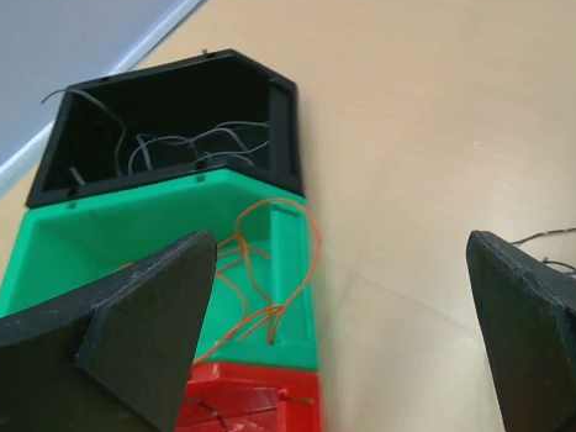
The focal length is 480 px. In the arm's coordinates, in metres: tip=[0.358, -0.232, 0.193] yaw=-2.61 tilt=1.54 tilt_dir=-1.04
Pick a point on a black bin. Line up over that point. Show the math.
Black bin: at (211, 111)
Going straight down, the gripper lands at: (407, 389)
Error right in the picture ≈ -0.146 m
Error up in the picture ≈ 0.221 m
Picture right, in the arm's axes = (cos(yaw), sin(yaw)) = (cos(-2.61), sin(-2.61)) = (-0.862, -0.507)
Picture up, in the arm's axes = (-sin(yaw), cos(yaw)) = (0.507, -0.862)
Move = error right · picture right + error up · picture up = -0.146 · (-0.862, -0.507) + 0.221 · (0.507, -0.862) = (0.238, -0.116) m
New position = tip + move = (0.358, -0.232) + (0.238, -0.116) = (0.596, -0.348) m
Length of the move = √(0.238² + (-0.116)²) = 0.265 m
Lined up to begin with (within 0.02 m)? 0.265 ≥ 0.02, so no
